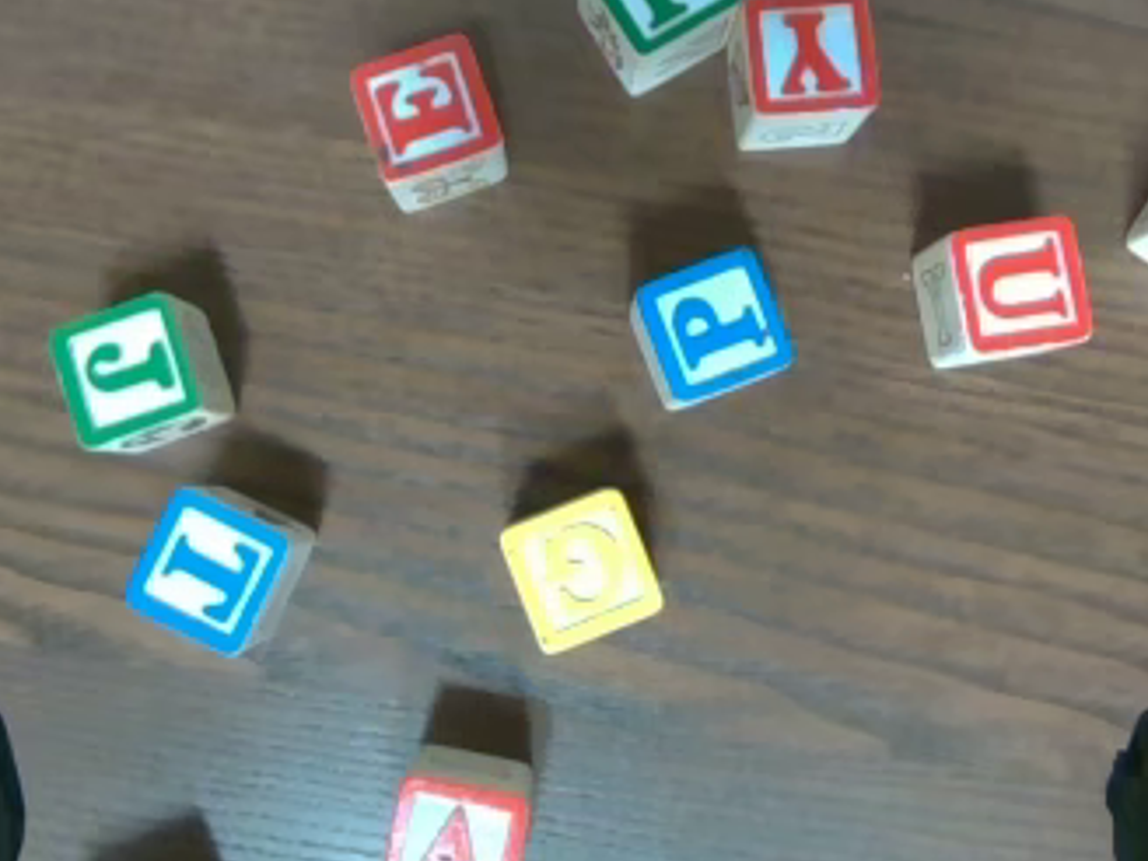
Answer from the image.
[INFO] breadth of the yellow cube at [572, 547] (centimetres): 3.0
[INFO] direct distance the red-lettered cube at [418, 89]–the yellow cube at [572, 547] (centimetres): 11.4
